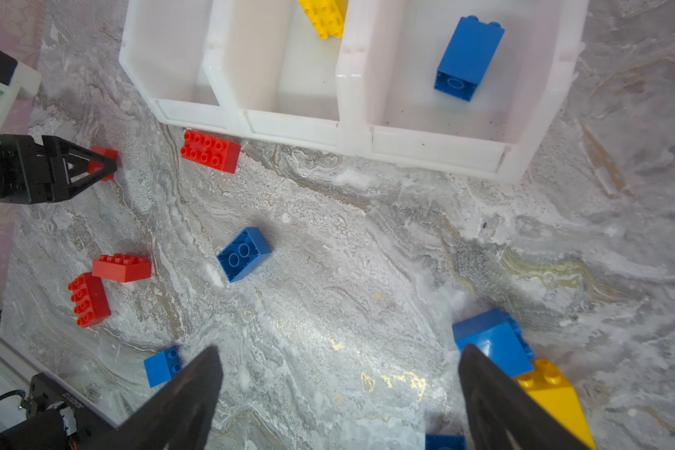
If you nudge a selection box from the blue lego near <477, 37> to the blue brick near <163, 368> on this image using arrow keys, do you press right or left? Left
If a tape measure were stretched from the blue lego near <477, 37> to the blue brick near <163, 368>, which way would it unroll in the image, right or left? Left
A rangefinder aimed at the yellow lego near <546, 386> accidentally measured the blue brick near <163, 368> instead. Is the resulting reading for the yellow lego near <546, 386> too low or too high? Too high
